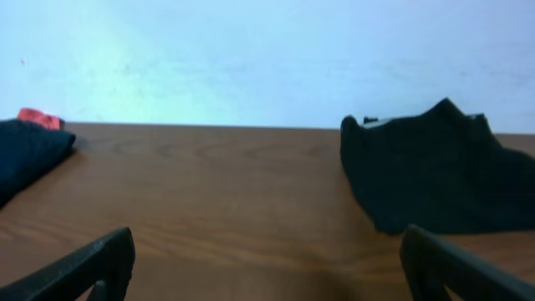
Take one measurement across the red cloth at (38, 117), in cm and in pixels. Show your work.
Physical size ~ 11.7 cm
Edge pixels: (19, 111), (59, 125)
Size in pixels = sqrt((59 - 19)**2 + (125 - 111)**2) = 42 px
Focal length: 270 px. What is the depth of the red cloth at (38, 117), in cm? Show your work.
Depth = focal length * physical size / size in pixels = 270 * 11.7 / 42 = 75.2 cm
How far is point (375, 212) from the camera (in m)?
0.390
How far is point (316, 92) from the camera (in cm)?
57.6
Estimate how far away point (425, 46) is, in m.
0.489
